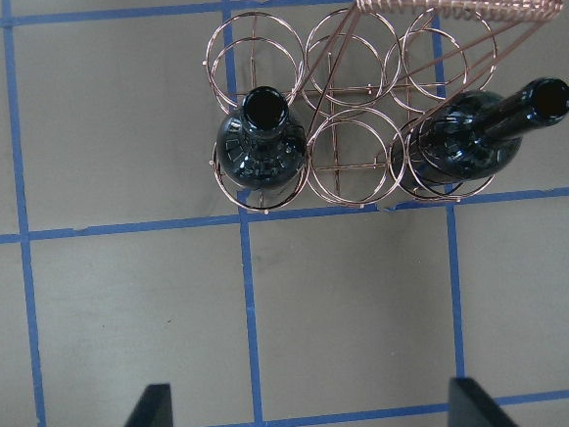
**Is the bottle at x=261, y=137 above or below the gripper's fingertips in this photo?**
Above

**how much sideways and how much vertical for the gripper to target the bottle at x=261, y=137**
Left: 0.8in, up: 3.9in

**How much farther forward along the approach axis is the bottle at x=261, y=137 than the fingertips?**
Roughly 4.4in

